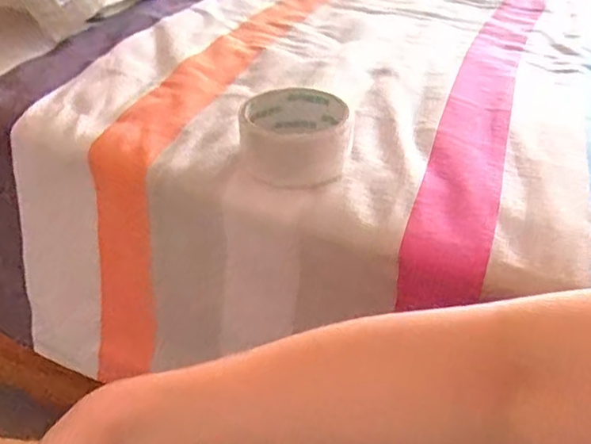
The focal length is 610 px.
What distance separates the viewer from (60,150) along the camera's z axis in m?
0.509

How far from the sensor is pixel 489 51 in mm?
709

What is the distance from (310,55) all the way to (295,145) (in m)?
0.244

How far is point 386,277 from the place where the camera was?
1.436 feet

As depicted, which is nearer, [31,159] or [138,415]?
[138,415]

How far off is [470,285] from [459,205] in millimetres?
63

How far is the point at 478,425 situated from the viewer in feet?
0.962

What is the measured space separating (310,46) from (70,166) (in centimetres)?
30.0

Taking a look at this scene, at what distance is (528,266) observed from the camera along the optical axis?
408mm

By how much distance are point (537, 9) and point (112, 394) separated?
2.584ft

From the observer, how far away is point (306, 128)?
507mm

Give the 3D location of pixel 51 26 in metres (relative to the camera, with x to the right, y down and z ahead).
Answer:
(-0.241, -0.193, 0.608)

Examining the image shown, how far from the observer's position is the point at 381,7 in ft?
2.736

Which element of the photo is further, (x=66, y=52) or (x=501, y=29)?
(x=501, y=29)

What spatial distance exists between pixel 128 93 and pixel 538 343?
1.380ft

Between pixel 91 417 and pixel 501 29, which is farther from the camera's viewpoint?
pixel 501 29

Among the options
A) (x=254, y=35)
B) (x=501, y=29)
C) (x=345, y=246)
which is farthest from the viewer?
(x=501, y=29)

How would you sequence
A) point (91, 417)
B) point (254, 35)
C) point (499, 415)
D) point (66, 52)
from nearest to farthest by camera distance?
point (499, 415) → point (91, 417) → point (66, 52) → point (254, 35)

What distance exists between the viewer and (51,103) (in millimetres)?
540

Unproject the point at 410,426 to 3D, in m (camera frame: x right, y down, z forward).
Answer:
(0.058, 0.102, 0.307)

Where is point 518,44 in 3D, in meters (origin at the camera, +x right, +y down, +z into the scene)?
(0.270, -0.214, 0.743)

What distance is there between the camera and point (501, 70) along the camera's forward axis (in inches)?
26.03

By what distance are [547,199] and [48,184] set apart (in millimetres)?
407
